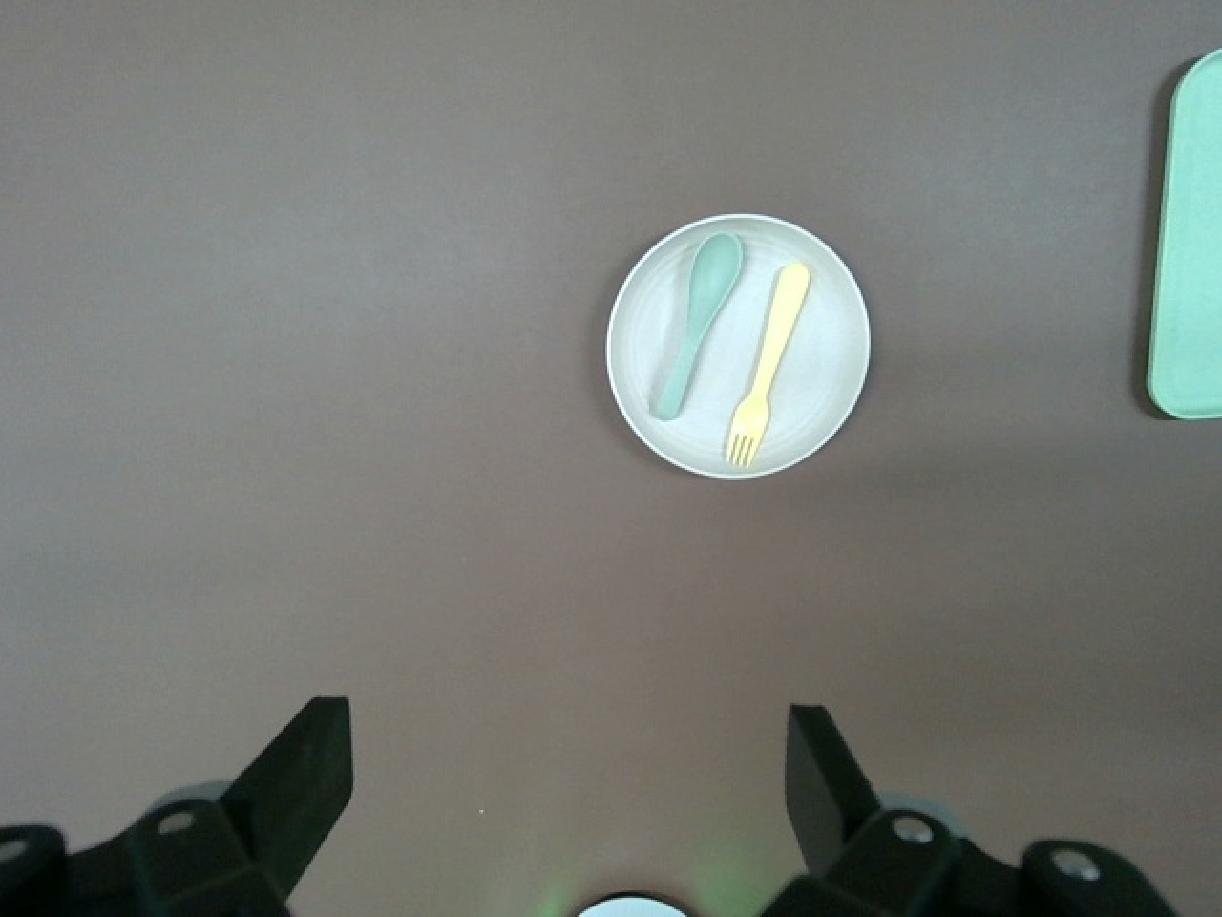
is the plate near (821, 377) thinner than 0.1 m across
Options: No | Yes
No
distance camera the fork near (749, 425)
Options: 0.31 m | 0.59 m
0.59 m
